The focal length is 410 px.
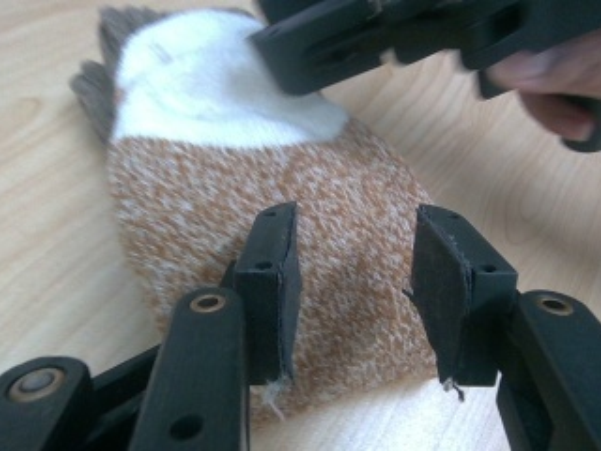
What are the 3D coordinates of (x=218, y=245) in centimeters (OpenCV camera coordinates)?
(-2.1, 0.5, 10.6)

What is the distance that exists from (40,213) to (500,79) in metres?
0.180

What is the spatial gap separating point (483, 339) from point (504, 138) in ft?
0.722

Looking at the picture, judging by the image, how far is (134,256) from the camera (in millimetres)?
103

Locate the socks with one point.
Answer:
(278,198)

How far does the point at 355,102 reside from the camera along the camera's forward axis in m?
0.245

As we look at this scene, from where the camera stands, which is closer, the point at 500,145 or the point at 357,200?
the point at 357,200

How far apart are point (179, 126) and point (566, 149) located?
0.252 metres

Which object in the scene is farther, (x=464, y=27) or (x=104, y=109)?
(x=104, y=109)

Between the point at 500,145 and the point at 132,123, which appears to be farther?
the point at 500,145

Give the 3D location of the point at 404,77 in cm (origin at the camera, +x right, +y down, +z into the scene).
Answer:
(7.0, -9.9, 26.9)

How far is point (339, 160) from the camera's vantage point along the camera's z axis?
0.473 ft

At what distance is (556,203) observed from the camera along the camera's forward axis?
0.760ft

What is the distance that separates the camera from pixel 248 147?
136 mm

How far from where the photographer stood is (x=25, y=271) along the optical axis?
0.509 feet

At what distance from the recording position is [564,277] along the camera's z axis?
0.203 metres

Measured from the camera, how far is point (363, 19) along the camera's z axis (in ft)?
0.423

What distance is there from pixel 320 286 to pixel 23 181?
0.444 feet
